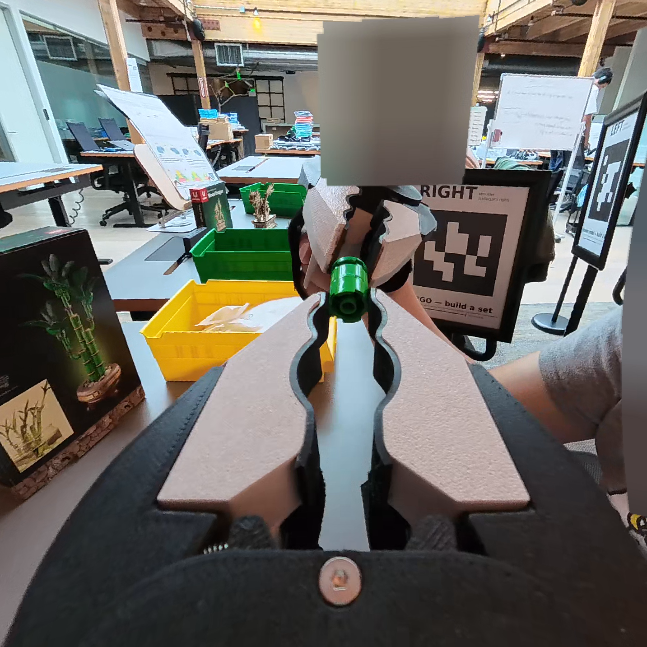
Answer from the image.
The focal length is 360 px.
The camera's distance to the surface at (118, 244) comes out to 3.8 m.
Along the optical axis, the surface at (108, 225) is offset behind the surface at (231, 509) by 4.5 m.
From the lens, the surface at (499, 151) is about 3.5 m away.
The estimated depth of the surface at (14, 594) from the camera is 0.4 m.
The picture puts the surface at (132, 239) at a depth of 4.0 m.
